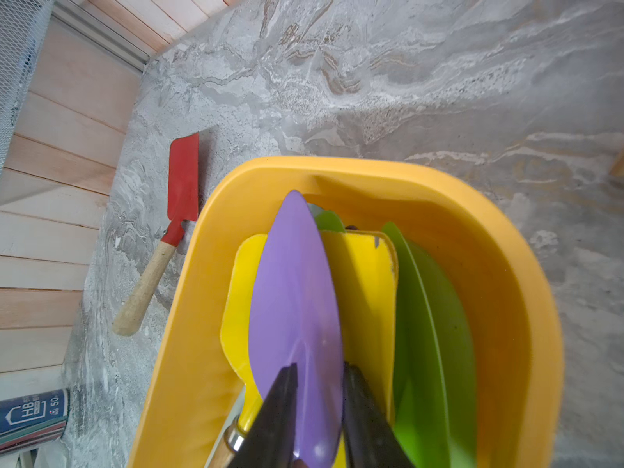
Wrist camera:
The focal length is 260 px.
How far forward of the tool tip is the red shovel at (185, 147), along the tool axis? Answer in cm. 23.8 cm
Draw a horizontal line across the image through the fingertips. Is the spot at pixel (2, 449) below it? yes
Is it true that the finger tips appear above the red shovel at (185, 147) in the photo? no
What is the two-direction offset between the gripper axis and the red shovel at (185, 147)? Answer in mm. 156 mm left, then 35 mm up
